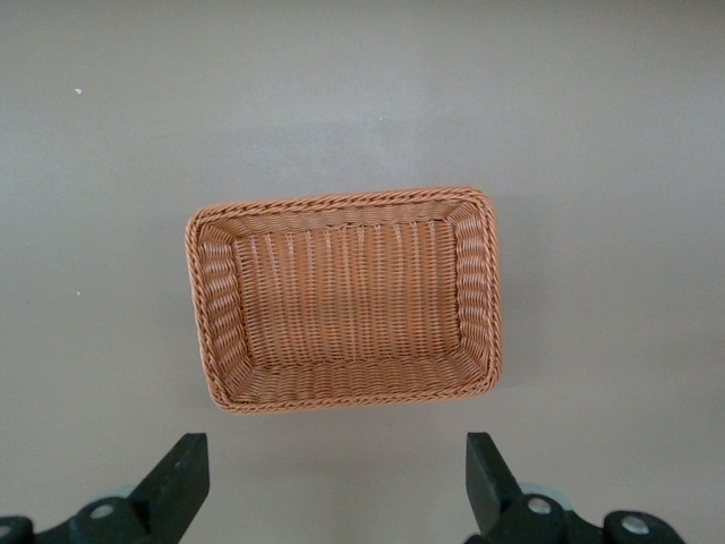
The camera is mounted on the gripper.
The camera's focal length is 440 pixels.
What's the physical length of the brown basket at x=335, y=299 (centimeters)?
About 34 centimeters.
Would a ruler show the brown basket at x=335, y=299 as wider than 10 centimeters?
Yes.
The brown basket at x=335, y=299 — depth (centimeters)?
About 55 centimeters.
